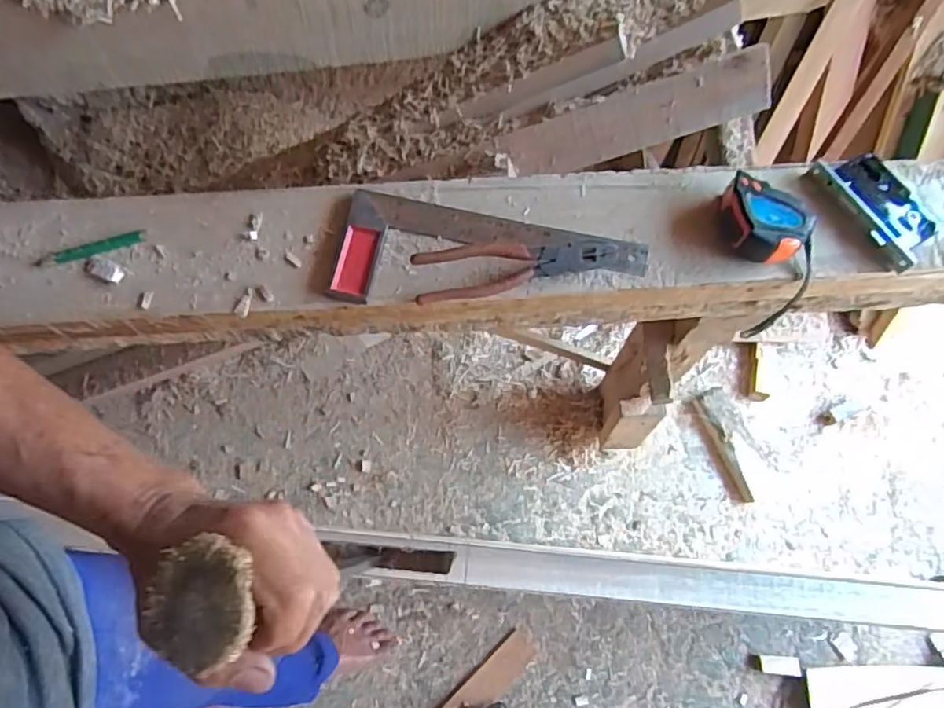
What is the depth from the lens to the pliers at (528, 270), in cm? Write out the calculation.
Opposite edges: (419, 294), (645, 267)
True span across the line of sight ≈ 22.0 cm
Span in the image = √((645 − 419)² + (294 − 267)²) = 228 px
Focal length ≈ 630 px
Depth = focal length × true span / span in the image = 630 × 22.0 / 228 = 60.8 cm
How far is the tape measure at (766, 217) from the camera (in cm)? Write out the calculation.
Opposite edges: (718, 201), (805, 247)
True span across the line of sight ≈ 9.7 cm
Span in the image = √((805 − 718)² + (247 − 201)²) = 98 px
Depth = focal length × true span / span in the image = 630 × 9.7 / 98 = 62.4 cm
